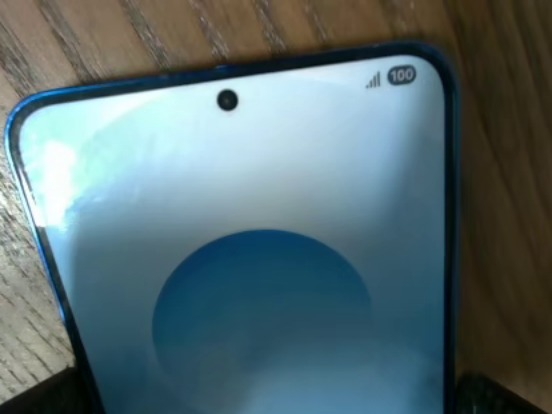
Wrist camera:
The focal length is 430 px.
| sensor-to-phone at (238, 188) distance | 0.080 metres |
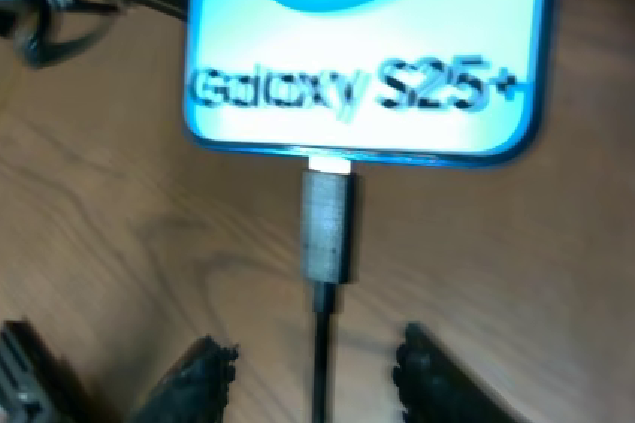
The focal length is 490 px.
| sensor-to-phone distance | 0.090 metres |
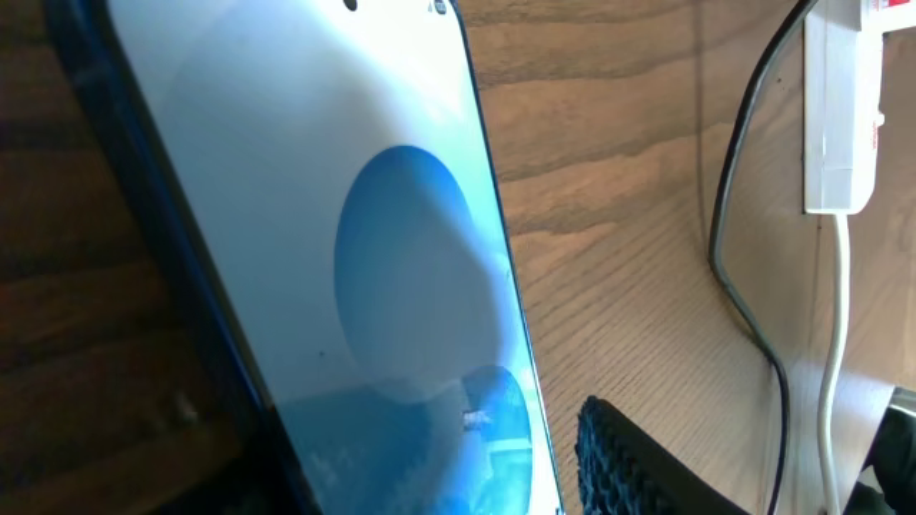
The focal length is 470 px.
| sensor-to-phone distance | 0.075 metres |
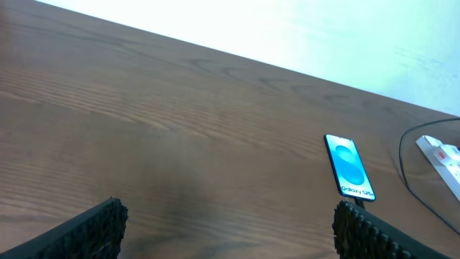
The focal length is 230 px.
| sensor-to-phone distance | 0.463 metres |
